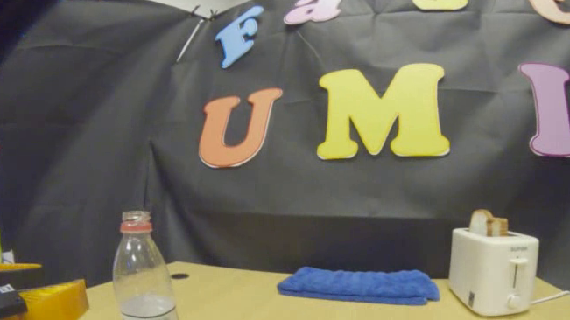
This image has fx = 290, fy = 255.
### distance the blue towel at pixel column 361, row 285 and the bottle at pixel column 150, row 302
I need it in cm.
The blue towel at pixel column 361, row 285 and the bottle at pixel column 150, row 302 sit about 51.7 centimetres from each other.

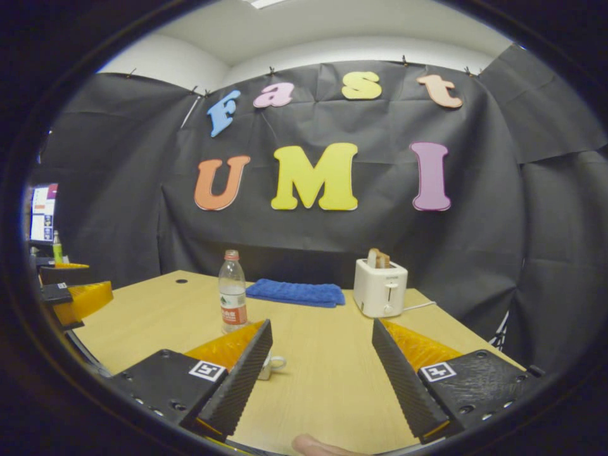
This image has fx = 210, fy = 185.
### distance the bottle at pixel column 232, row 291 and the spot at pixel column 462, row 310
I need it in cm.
The bottle at pixel column 232, row 291 and the spot at pixel column 462, row 310 sit about 82.5 centimetres from each other.

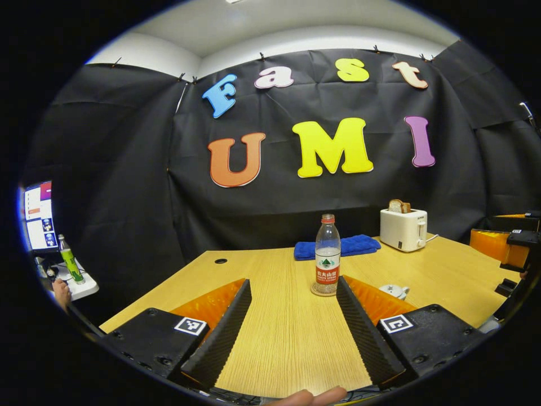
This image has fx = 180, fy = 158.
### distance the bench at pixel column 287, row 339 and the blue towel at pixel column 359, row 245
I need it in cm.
The bench at pixel column 287, row 339 and the blue towel at pixel column 359, row 245 sit about 49.2 centimetres from each other.

